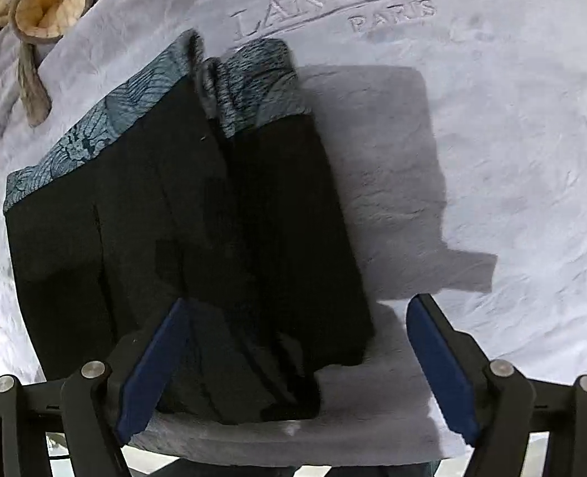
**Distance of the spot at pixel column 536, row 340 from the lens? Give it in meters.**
It's about 0.132 m away.

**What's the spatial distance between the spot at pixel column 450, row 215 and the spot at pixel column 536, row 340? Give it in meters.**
Around 0.079 m.

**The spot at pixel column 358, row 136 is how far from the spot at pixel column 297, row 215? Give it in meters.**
Around 0.060 m, point to point.

